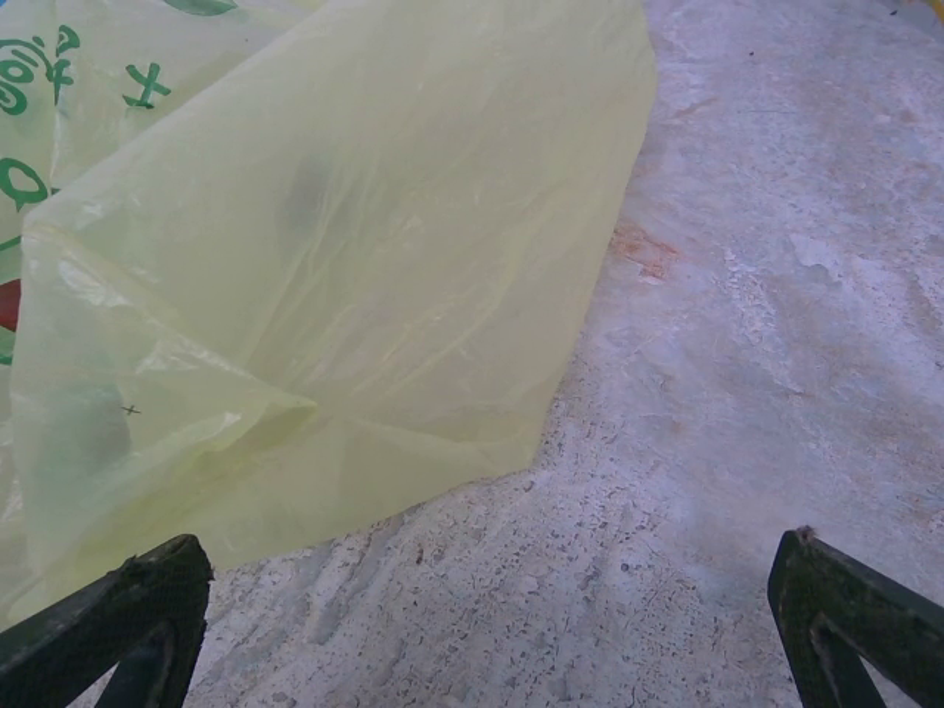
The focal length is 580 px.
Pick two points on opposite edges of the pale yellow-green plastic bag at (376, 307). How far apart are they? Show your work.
Physical size ~ 15.1 cm
Opposite edges: (22, 307), (586, 307)
Size in the image = 586 - 22 = 564 px
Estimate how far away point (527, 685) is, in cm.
11.6
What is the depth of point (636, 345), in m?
0.175
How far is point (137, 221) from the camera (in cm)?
14.6
